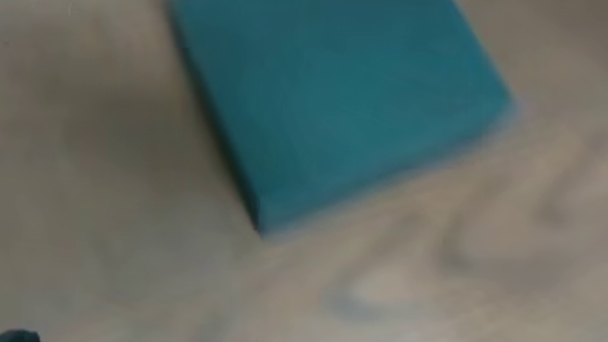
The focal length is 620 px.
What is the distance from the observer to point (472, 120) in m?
0.44

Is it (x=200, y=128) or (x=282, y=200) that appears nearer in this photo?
(x=282, y=200)

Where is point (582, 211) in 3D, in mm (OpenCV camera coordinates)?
(236, 34, 514)

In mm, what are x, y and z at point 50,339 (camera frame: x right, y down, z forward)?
(-178, 118, 443)

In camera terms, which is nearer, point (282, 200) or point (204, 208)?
point (282, 200)

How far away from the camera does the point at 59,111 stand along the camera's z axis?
1.637ft

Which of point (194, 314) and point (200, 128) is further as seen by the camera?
point (200, 128)

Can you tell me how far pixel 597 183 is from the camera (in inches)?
20.66

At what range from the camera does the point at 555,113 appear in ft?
1.78

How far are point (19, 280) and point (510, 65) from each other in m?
0.44

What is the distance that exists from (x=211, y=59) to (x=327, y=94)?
85 millimetres

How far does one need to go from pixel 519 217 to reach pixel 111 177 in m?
0.33

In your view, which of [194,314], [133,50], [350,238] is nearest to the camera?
[194,314]

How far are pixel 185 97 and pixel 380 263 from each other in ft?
0.68

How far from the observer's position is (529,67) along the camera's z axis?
55.7 cm

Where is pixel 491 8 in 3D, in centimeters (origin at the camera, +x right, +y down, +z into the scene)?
(17.8, -15.5, 57.5)

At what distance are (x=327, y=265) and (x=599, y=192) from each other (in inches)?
9.68

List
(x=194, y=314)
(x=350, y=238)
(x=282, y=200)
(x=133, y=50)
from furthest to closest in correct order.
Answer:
(x=133, y=50) → (x=350, y=238) → (x=194, y=314) → (x=282, y=200)

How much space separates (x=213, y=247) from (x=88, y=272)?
0.09m

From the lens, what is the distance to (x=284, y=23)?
17.68 inches

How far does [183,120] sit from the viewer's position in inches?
19.95

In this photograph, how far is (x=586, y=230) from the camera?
510 mm

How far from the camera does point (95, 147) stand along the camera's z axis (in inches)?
19.38
